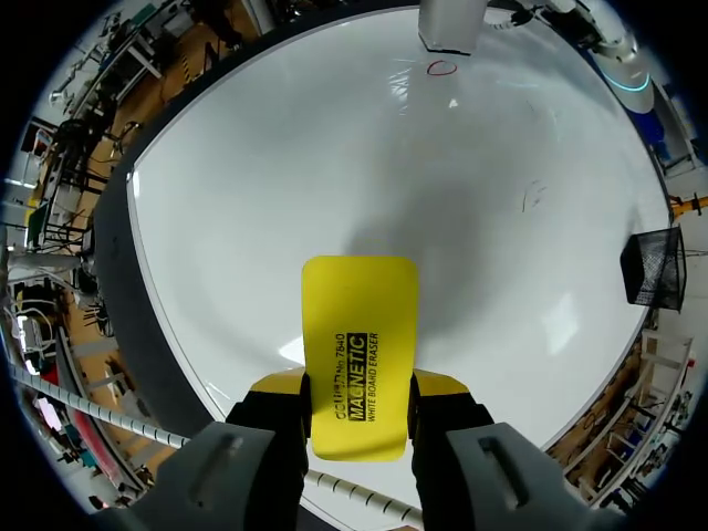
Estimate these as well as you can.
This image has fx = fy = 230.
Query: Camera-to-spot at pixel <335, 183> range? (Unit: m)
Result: 0.162
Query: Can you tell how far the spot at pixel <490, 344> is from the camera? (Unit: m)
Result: 0.153
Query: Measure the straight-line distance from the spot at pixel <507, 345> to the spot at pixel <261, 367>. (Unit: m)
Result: 0.197
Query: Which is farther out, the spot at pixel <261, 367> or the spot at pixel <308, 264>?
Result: spot at pixel <261, 367>
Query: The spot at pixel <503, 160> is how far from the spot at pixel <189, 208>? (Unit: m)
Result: 0.283
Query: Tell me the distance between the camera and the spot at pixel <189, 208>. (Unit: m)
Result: 0.169
